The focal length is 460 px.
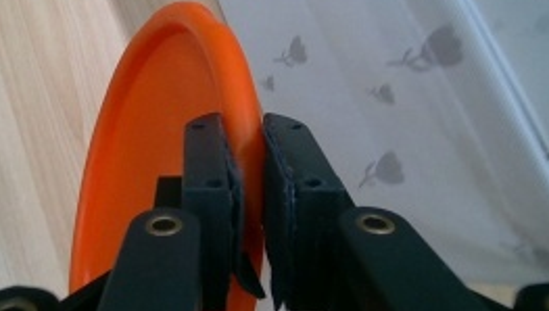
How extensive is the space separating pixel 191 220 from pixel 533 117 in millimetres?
497

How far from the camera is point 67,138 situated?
0.306 meters

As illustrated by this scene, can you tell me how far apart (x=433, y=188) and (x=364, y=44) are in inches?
3.21

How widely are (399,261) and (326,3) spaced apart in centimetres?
21.8

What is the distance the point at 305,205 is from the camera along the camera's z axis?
8.0 centimetres

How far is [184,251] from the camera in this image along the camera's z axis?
6.6 centimetres

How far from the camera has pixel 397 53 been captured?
0.754 ft

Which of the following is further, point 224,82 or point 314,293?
point 224,82

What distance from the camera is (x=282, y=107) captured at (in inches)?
13.31

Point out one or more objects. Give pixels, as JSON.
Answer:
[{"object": "disc", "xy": [168, 140]}, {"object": "bin", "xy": [433, 34]}]

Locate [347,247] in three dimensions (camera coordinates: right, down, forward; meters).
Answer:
(0.011, 0.014, 0.072)

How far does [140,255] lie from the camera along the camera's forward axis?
64 millimetres

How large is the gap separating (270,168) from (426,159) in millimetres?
164

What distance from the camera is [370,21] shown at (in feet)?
0.781

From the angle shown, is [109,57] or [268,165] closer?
[268,165]

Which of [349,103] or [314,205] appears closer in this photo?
[314,205]

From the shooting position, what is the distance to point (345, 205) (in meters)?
0.082

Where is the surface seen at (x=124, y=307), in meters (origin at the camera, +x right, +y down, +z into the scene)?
(-0.018, 0.019, 0.055)
